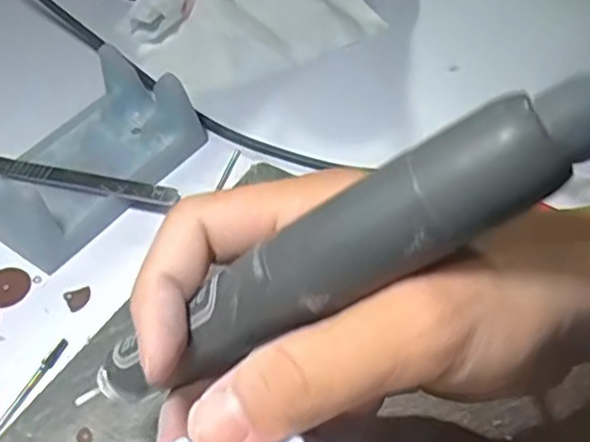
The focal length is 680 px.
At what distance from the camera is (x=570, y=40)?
45.4 cm

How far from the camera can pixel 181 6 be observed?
412mm

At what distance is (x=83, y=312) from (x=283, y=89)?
0.542 ft

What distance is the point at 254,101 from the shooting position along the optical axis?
0.368m

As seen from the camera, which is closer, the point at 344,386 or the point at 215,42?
the point at 344,386

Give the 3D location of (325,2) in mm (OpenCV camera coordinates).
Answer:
(18, -133, 416)

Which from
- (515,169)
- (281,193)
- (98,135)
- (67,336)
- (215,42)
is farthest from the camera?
(215,42)

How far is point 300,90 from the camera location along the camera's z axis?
0.376 meters

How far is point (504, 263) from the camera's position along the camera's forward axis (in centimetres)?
17.7

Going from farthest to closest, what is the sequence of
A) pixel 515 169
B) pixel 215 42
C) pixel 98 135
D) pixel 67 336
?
pixel 215 42 → pixel 98 135 → pixel 67 336 → pixel 515 169

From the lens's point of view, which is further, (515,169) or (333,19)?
(333,19)

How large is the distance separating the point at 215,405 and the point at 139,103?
219 millimetres

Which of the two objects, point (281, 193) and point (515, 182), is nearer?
point (515, 182)

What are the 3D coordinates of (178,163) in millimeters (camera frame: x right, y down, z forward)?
(-58, -29, 340)

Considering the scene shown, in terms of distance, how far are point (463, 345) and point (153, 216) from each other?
0.180 metres

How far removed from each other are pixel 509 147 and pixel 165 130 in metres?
0.219

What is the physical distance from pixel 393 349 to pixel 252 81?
0.811ft

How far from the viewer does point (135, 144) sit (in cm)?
33.8

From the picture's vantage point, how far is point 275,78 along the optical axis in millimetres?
381

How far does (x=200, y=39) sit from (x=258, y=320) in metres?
0.264

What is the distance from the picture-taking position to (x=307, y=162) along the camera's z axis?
0.339m

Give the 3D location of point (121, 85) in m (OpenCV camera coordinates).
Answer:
(-0.088, -0.069, 0.346)

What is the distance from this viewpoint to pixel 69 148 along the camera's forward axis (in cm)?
34.1
